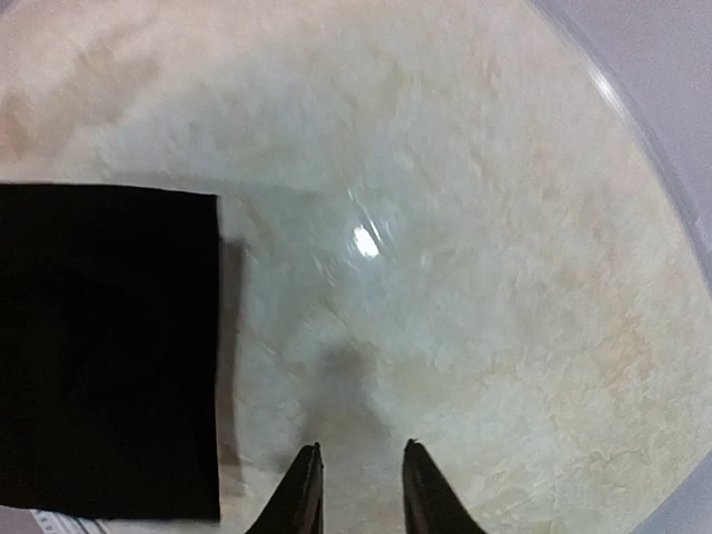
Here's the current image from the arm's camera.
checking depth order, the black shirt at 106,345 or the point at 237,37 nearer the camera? The black shirt at 106,345.
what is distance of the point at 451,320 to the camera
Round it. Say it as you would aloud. Thirty centimetres.
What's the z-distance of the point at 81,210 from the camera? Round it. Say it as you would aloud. Twenty-eight centimetres.
